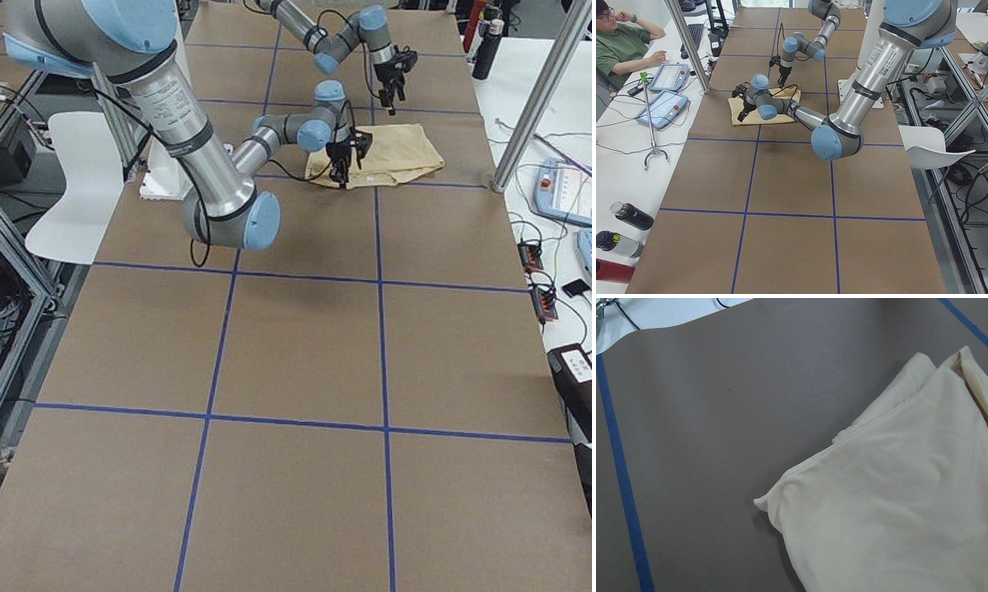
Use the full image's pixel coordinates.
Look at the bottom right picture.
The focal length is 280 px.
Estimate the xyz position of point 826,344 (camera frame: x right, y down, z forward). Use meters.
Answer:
(0.038, -0.115, 0.320)

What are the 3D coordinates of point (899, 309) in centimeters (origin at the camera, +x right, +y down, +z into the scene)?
(12.8, -16.4, 33.8)

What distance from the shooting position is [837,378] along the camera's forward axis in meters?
0.299

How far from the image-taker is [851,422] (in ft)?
0.910

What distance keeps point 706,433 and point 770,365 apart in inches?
4.00

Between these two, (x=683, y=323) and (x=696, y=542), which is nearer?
(x=696, y=542)

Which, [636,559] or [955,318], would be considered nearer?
[636,559]

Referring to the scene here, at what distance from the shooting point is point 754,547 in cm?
23.1

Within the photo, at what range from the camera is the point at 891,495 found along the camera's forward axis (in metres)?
0.244

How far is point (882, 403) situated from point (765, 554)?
0.174 meters

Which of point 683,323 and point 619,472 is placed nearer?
point 619,472

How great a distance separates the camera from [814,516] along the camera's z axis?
0.239m

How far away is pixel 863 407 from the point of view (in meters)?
0.284

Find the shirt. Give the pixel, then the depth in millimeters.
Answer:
(903,512), 237 millimeters

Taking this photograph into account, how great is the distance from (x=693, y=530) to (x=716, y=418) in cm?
10.8

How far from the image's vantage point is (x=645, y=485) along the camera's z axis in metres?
0.257

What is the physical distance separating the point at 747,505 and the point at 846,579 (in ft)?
0.324

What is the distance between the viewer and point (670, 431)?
280 mm
